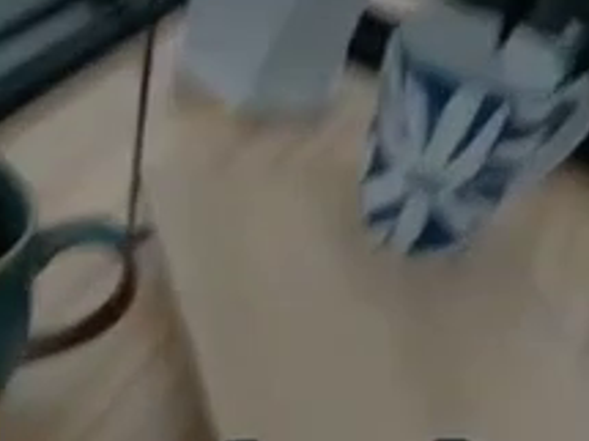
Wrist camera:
pixel column 201, row 373 depth from viewpoint	36.9 cm
far object pixel column 562, row 17 vs pixel column 546, row 236	pixel column 546, row 236
viewer distance to pixel column 305, row 113	64.7 cm
estimated depth of pixel column 483, row 86	40.5 cm
pixel column 267, row 220 distance from viewpoint	46.5 cm
pixel column 163, row 368 distance from pixel column 483, row 86	20.0 cm
range to pixel column 163, row 368	43.1 cm
pixel column 201, row 373 to pixel column 562, row 17 dist	23.0 cm
